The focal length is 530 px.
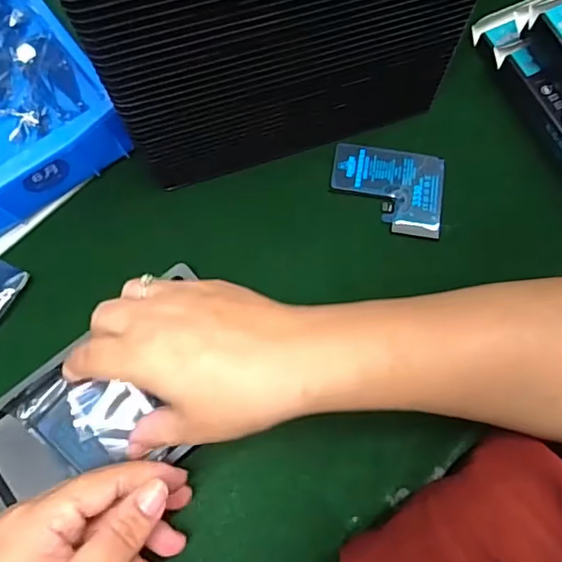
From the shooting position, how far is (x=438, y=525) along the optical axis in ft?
0.791

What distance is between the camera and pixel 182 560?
1.019 feet

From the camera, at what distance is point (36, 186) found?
0.335 metres

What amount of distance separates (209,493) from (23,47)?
1.086ft

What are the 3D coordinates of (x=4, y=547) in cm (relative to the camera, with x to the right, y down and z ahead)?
(-11.2, 10.8, 23.1)

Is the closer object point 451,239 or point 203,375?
point 203,375

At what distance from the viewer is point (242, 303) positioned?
0.267m

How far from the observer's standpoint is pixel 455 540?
0.232m

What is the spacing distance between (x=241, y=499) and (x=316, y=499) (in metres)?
0.043

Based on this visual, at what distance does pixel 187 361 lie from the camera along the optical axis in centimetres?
24.7

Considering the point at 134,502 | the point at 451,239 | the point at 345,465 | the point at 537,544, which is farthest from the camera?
the point at 451,239

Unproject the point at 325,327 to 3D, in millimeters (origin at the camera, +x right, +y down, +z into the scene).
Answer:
(21, 21, 254)

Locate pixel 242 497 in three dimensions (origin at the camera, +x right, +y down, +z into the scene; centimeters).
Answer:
(-2.1, 12.2, 31.6)

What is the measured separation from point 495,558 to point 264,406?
110 mm

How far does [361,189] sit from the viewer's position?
14.02 inches

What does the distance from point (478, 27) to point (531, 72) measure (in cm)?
6.4

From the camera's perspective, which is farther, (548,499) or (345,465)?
(345,465)

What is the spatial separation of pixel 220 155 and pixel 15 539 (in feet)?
0.757

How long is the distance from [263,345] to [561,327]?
0.144 m

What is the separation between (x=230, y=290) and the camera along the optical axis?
28.1 cm

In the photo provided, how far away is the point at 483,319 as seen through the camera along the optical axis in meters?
0.254

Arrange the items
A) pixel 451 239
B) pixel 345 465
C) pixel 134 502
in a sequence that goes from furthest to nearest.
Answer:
pixel 451 239 → pixel 345 465 → pixel 134 502

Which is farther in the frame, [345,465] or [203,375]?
[345,465]
